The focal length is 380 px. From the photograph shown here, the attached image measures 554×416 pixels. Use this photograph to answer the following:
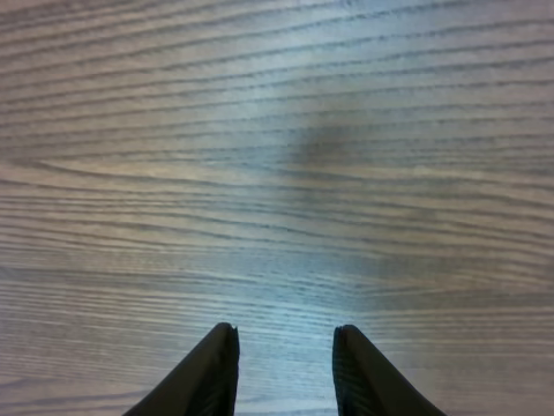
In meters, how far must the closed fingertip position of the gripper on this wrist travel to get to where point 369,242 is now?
0.14

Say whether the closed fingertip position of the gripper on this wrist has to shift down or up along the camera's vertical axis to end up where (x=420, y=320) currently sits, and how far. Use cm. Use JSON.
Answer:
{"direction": "down", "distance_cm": 3.6}

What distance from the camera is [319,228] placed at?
0.22m

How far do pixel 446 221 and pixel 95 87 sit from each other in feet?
0.70

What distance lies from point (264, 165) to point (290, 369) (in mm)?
139

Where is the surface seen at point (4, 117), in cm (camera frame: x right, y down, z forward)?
(-16.3, -5.4, 22.5)

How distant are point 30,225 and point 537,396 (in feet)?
1.13

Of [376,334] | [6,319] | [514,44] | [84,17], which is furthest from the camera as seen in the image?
[6,319]

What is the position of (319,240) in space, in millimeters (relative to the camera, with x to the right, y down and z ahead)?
(25, 20, 224)

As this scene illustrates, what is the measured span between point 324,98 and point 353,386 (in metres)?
0.16

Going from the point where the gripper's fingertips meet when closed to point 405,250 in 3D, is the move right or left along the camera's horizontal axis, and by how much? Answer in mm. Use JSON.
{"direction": "right", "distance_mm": 74}

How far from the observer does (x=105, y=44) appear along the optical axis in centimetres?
20.6

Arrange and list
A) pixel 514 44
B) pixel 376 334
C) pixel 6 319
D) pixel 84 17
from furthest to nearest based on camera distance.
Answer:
pixel 6 319
pixel 376 334
pixel 84 17
pixel 514 44

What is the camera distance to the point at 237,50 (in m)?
0.20

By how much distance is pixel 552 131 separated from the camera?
191 mm

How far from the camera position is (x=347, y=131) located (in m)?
0.20

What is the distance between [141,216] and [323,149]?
11.9cm

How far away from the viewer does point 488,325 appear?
226mm

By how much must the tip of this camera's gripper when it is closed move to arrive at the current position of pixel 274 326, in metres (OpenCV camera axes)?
(-0.003, 0.043, 0.149)

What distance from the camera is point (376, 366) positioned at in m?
0.07

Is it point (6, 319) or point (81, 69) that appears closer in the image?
point (81, 69)

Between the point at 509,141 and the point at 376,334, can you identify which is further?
the point at 376,334

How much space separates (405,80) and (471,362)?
0.588ft

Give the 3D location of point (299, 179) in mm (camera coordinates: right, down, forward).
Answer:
(13, -16, 215)

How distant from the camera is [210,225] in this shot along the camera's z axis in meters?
0.23

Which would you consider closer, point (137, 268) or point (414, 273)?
point (414, 273)

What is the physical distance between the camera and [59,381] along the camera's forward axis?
0.917 feet
